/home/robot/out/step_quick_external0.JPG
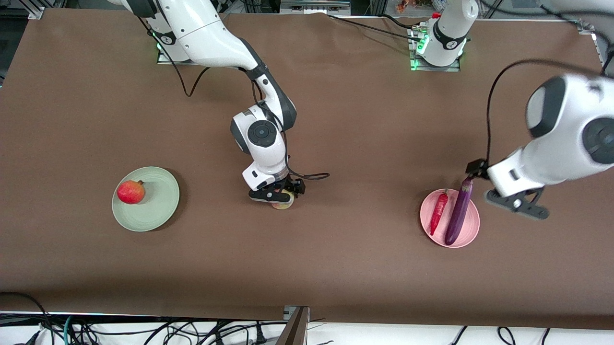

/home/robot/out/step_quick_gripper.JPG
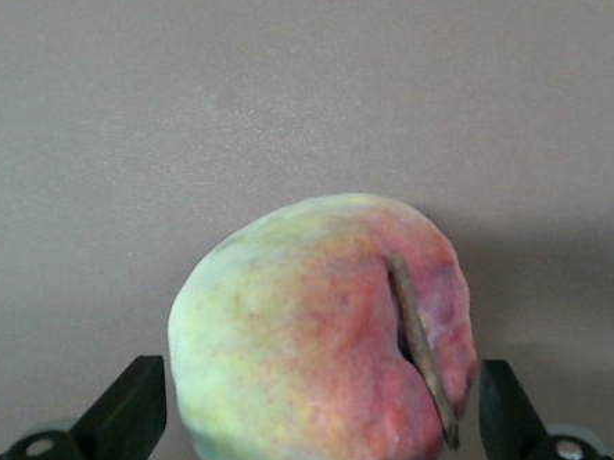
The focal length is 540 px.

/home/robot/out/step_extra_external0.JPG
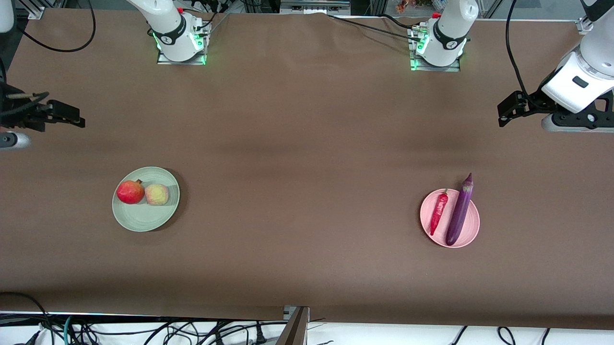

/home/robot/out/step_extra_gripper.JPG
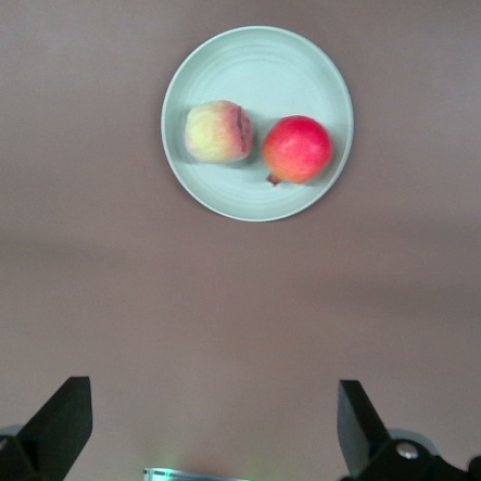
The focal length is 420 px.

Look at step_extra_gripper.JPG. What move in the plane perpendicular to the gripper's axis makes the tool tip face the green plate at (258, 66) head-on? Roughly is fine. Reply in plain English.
Translate 1 inch to the right and 9 inches up.

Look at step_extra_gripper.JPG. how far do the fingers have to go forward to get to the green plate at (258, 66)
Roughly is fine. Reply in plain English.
14 inches or so.

